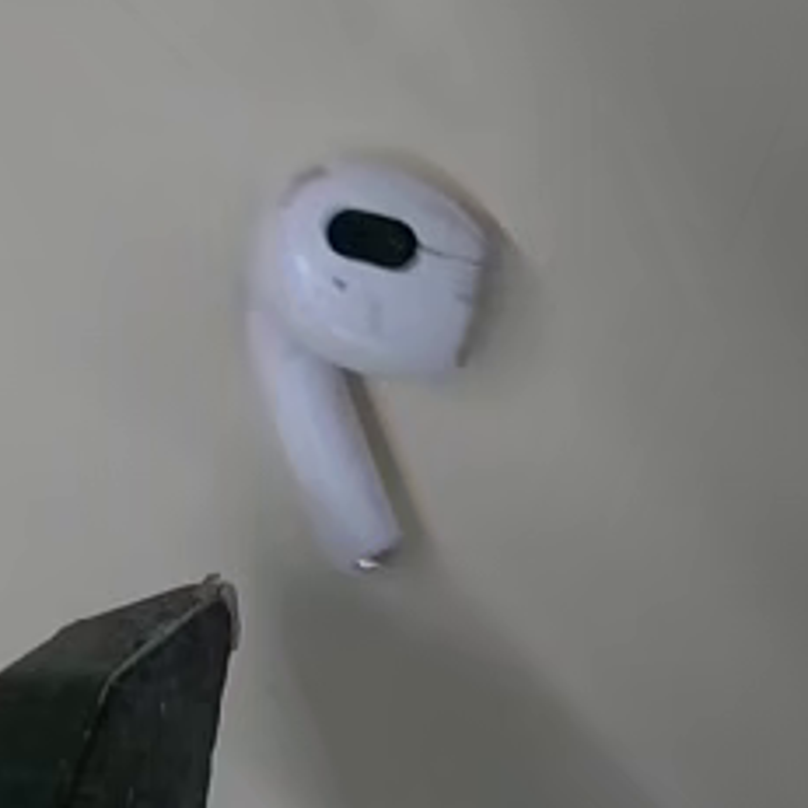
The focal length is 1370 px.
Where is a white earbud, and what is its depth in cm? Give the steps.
Pixel: (365, 260)
Edges: (298, 479), (400, 174)
Apparent span = sqrt((400 - 298)**2 + (479 - 174)**2) = 322 px
Physical span ~ 2.5 cm
Distance = focal length * physical span / apparent span = 1370 * 2.5 / 322 = 10.6 cm
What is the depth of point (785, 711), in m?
0.114
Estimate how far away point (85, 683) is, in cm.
7.7
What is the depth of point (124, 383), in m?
0.107
